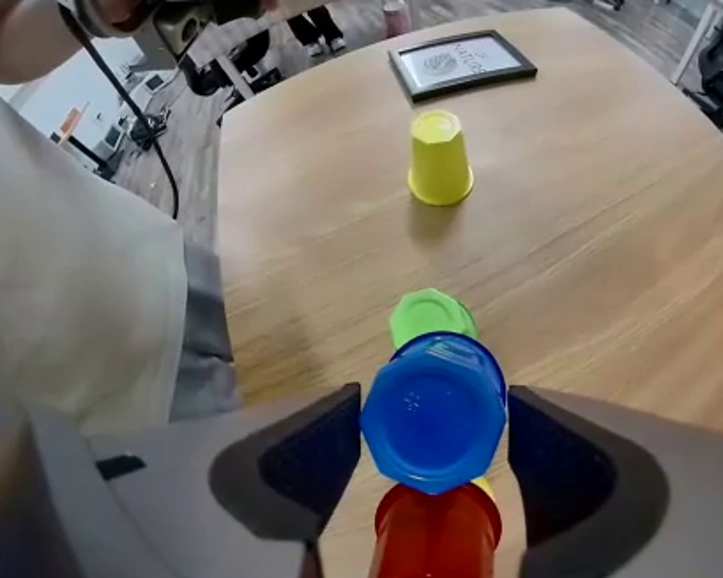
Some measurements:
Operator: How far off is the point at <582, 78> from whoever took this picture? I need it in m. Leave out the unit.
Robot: 0.246
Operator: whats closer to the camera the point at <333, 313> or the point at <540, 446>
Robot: point at <540, 446>
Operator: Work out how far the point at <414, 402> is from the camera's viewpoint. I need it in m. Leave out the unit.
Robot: 0.104
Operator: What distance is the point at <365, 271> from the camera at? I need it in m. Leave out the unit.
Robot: 0.277
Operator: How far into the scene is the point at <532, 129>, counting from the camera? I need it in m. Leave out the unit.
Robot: 0.253
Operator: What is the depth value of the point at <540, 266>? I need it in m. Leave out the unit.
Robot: 0.217
